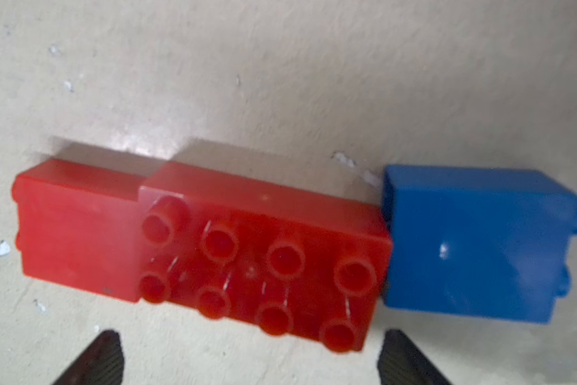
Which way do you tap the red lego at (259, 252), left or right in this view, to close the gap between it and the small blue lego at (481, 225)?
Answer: right
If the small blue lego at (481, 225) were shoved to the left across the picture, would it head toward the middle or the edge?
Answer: the middle
